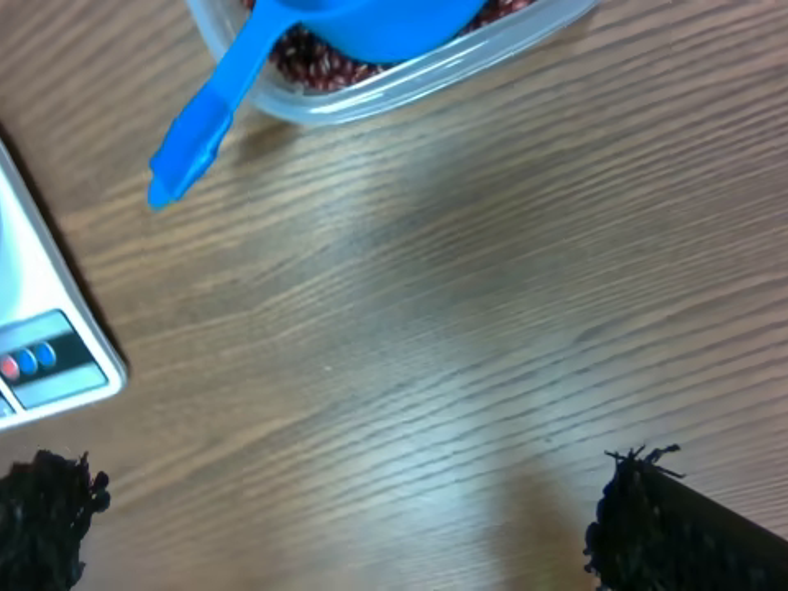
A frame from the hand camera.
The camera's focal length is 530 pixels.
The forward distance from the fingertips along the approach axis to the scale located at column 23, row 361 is 19.8 cm.
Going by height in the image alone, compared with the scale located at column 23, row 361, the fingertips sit lower.
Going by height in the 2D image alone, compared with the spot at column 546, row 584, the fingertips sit higher.
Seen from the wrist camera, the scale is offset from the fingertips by 19.7 cm left.
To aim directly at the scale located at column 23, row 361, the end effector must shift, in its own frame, down.
